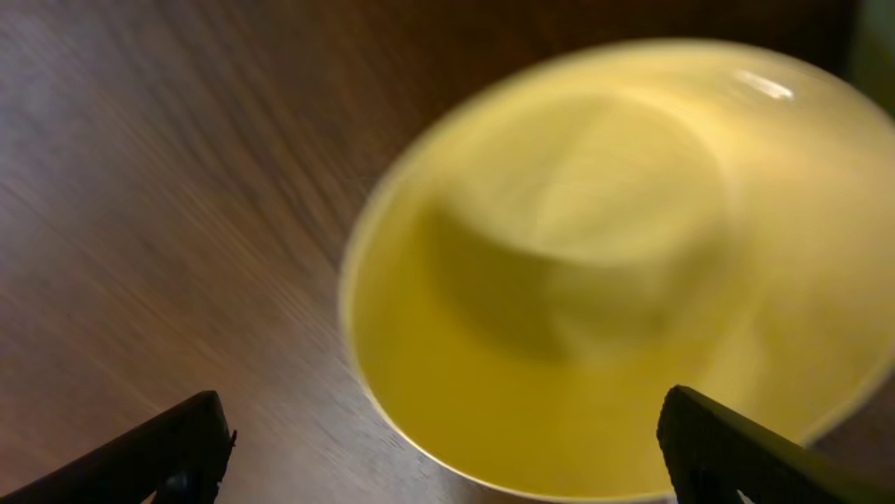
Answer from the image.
Relative to the claw's center line in the wrist camera, how far up or down is the yellow bowl at pixel 623,240?
Answer:
up: 1.5 centimetres
How far forward, along the gripper's axis, is the yellow bowl at pixel 623,240 from the tips of the jaws?
Answer:
5.5 centimetres
Operator question: is the yellow bowl at pixel 623,240 on the right of the gripper?
Answer:
yes
